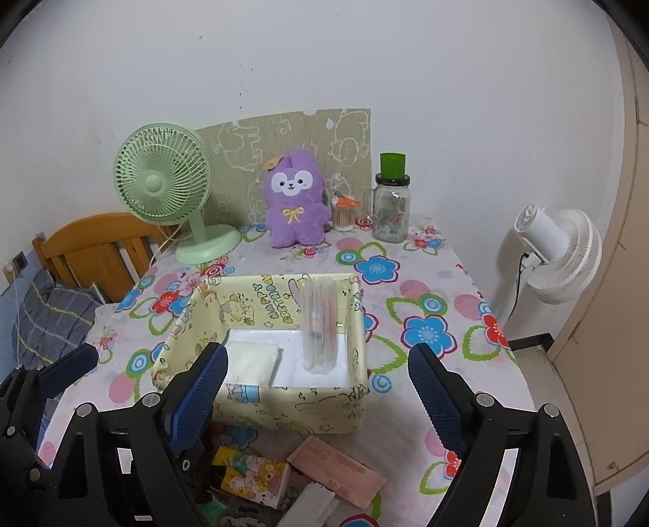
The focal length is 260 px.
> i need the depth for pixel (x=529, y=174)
Roughly 565 mm from the viewpoint.
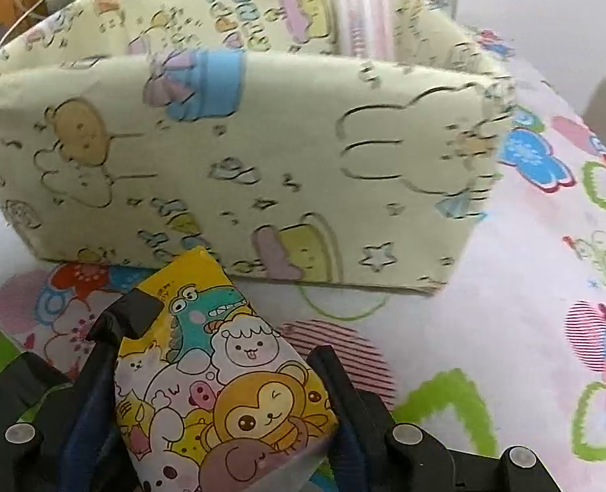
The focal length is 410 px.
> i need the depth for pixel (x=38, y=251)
Roughly 161 mm from the viewpoint.
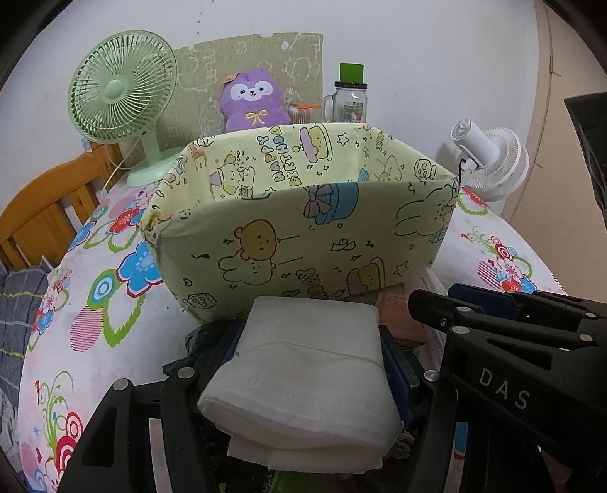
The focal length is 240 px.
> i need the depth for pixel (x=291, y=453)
Roughly 51 mm from the viewpoint.
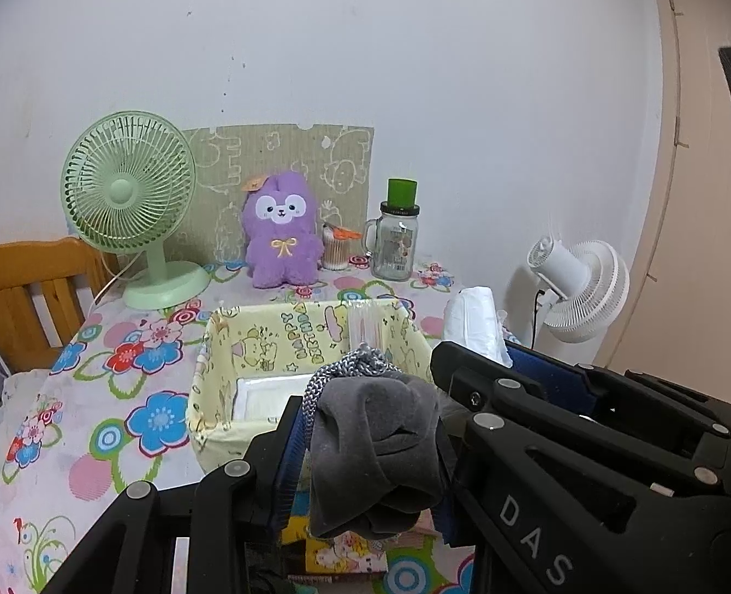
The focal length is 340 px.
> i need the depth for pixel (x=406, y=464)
Roughly 71 mm from the viewpoint.
